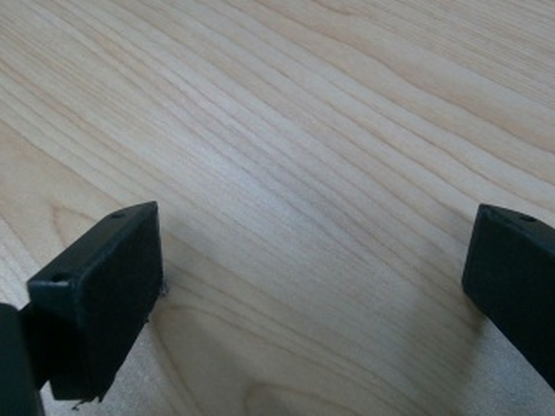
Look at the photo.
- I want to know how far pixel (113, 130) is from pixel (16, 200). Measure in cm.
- 3.6 cm.
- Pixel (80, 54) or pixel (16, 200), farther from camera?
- Pixel (80, 54).
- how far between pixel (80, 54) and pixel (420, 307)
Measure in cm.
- 14.6 cm.
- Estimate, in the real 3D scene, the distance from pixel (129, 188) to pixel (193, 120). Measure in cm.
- 3.1 cm.
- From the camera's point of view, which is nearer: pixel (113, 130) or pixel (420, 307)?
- Pixel (420, 307).
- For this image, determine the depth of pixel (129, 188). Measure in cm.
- 11.5 cm.
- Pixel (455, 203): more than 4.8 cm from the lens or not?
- Yes.
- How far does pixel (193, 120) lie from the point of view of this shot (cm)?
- 12.6 cm.
